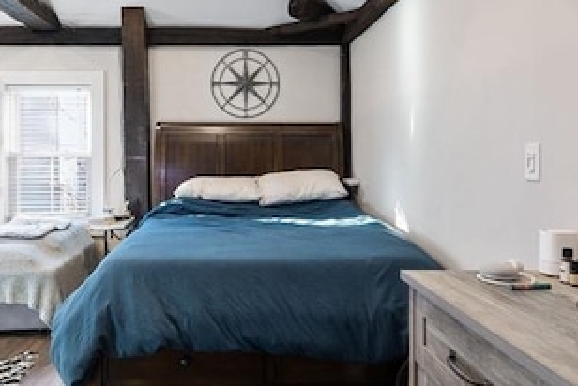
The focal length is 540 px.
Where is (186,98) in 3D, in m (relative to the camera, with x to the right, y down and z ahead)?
(-0.94, -0.87, 4.83)

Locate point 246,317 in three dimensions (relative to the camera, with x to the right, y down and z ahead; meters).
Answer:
(-0.19, 0.53, 2.31)

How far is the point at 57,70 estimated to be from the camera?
4778mm

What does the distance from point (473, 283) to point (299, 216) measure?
2425 millimetres

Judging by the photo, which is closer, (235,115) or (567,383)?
(567,383)

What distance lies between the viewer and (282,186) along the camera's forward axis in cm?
421

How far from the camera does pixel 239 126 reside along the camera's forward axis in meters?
4.71

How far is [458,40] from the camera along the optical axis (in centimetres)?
249

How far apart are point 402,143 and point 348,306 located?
1.37m

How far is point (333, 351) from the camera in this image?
2.34 meters

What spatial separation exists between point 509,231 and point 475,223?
29 centimetres

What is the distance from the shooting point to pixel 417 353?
1623mm

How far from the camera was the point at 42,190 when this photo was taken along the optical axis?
488cm

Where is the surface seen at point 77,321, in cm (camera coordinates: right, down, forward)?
(-93, 56, 232)

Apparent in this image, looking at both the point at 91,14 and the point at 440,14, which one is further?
the point at 91,14

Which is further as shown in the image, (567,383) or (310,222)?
(310,222)

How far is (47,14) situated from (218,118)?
1.70 metres

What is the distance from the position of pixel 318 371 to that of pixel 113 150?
125 inches

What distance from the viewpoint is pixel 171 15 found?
4672 millimetres

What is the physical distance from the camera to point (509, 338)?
3.37 feet

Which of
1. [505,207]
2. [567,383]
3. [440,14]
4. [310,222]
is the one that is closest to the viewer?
[567,383]

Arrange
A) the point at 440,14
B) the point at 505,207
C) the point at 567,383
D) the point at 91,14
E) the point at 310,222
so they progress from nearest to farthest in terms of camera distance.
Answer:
1. the point at 567,383
2. the point at 505,207
3. the point at 440,14
4. the point at 310,222
5. the point at 91,14

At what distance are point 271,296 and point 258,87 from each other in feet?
9.61
